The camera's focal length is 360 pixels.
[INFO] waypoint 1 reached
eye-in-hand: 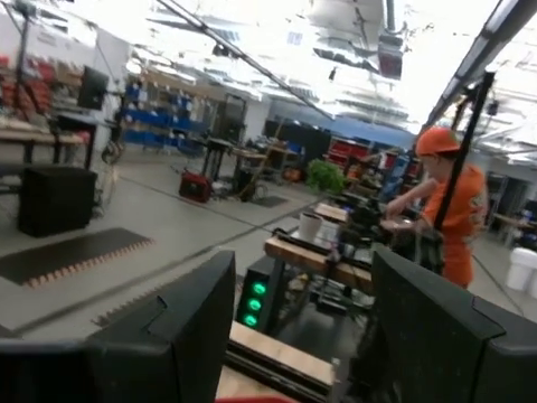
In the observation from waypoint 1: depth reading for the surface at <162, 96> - 6.02 m
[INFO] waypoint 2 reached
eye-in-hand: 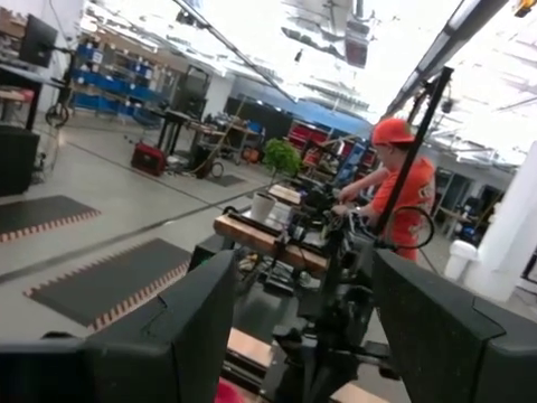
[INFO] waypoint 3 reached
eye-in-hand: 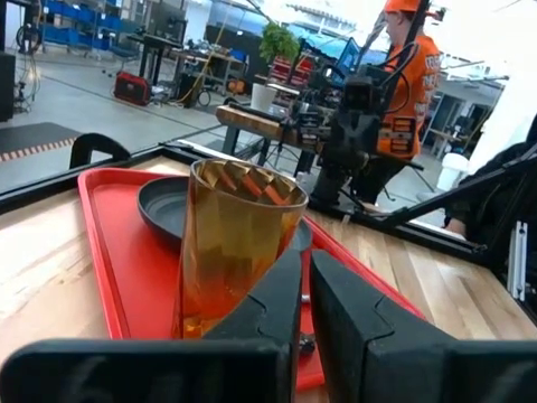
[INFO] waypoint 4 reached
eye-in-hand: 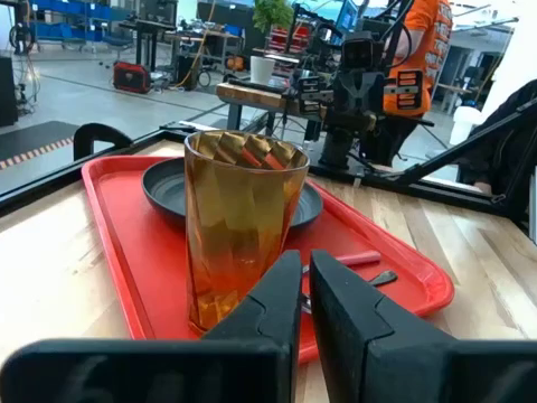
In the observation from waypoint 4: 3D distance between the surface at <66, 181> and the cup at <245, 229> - 0.38 m
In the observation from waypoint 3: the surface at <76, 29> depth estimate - 5.40 m
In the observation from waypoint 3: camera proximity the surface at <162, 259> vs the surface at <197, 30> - the surface at <162, 259>
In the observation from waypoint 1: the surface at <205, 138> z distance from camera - 6.23 m
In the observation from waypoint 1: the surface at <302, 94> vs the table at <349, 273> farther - the surface at <302, 94>
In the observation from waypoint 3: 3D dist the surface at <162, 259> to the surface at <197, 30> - 5.74 m
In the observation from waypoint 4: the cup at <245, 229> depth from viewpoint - 0.25 m
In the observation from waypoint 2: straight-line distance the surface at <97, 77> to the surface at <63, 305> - 4.67 m
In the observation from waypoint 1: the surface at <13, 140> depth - 3.24 m
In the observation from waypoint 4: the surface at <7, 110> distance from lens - 3.17 m
